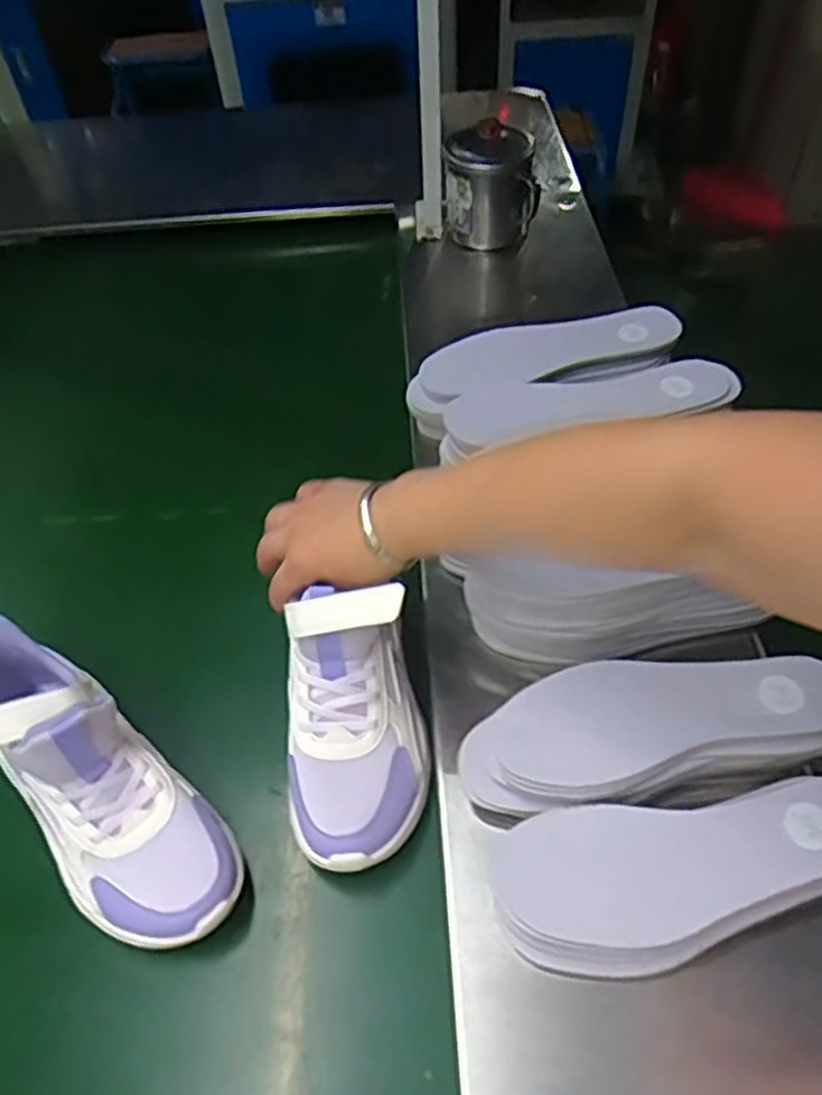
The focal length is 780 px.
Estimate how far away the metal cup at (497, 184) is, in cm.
92.4
